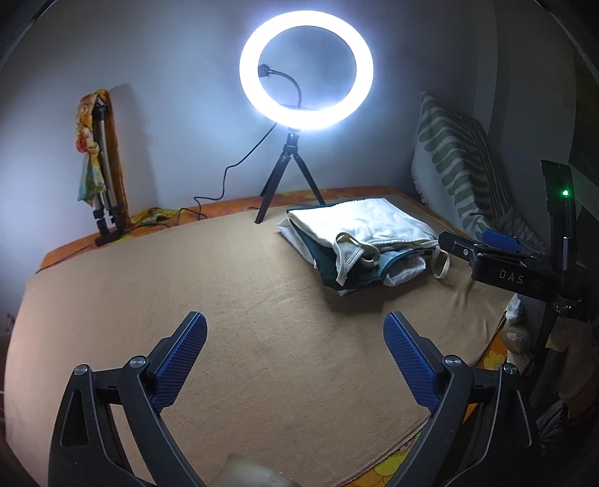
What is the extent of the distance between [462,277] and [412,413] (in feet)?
1.08

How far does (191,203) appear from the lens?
1.790ft

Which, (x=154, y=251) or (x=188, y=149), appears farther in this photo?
(x=188, y=149)

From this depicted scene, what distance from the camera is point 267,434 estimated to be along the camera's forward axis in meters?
0.18

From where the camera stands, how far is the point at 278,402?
0.691ft

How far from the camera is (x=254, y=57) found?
1.023ft

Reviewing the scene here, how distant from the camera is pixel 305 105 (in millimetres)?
439

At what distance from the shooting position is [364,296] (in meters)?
0.35

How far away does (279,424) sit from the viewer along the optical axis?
0.19 m

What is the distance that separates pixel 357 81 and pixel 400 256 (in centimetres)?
35.4

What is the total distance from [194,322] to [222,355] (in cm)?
18.7

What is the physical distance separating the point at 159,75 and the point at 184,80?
6.2 cm

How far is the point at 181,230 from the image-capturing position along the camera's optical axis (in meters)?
0.45

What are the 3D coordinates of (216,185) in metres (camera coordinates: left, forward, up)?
(0.204, 0.551, 0.161)

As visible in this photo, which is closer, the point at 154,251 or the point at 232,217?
the point at 154,251

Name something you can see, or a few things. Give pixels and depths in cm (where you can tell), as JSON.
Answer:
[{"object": "black tripod", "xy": [273, 189], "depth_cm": 48.8}, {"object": "tan blanket", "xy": [232, 300], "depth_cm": 32.3}, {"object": "cloth", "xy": [101, 180]}]

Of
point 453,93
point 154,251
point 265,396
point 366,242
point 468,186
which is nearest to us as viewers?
point 265,396

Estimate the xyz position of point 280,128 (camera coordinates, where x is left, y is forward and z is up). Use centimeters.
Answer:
(3.9, 52.8, 30.6)
